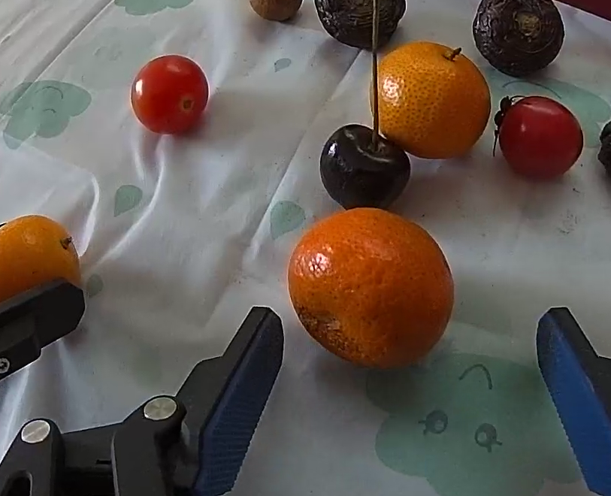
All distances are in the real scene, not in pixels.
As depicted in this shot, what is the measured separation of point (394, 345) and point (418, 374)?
0.028 meters

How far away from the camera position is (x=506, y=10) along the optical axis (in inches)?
5.87

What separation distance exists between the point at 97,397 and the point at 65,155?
106 millimetres

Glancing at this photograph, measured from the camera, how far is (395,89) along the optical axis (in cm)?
13.3

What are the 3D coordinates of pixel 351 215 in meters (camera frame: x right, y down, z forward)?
(0.011, -0.008, 0.111)

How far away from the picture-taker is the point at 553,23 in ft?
0.480

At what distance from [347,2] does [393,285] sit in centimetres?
12.7

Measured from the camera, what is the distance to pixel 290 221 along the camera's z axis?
5.96 inches

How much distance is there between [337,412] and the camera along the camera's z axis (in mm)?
125

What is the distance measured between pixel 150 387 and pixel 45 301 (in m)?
0.041

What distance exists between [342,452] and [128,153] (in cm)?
13.6

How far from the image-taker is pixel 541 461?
0.107 m

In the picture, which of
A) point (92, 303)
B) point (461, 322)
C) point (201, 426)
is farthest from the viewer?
point (92, 303)

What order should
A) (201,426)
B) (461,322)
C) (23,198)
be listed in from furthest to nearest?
(23,198) → (461,322) → (201,426)

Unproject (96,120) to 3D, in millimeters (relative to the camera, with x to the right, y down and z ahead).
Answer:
(-97, -53, 190)

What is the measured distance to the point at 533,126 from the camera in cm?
12.9

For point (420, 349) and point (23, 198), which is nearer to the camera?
point (420, 349)

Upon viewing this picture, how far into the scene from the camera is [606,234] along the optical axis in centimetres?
13.0

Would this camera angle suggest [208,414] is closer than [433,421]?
Yes

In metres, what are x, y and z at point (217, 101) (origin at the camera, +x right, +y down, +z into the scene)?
(-0.038, -0.058, 0.180)

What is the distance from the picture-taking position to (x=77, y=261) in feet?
0.480

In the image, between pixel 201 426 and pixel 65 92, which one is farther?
pixel 65 92

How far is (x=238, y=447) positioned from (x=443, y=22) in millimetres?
187
